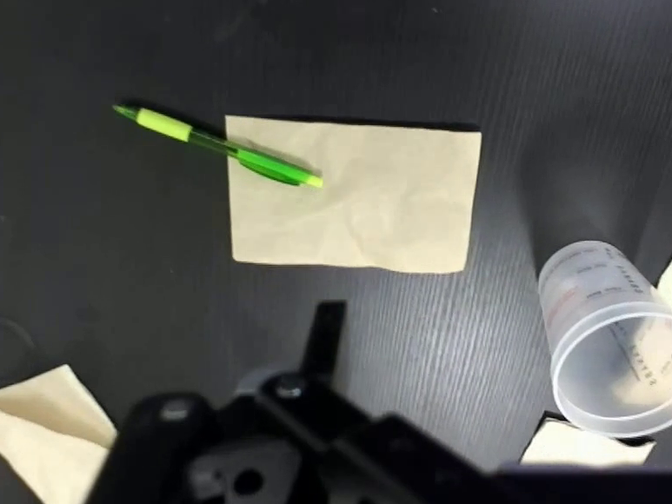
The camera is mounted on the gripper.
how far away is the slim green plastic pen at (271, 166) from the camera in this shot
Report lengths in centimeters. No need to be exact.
42 cm

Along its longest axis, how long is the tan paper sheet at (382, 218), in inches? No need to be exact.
6 in

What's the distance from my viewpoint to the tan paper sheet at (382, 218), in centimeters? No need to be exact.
44 cm

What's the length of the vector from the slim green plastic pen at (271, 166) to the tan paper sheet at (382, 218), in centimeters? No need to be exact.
8 cm

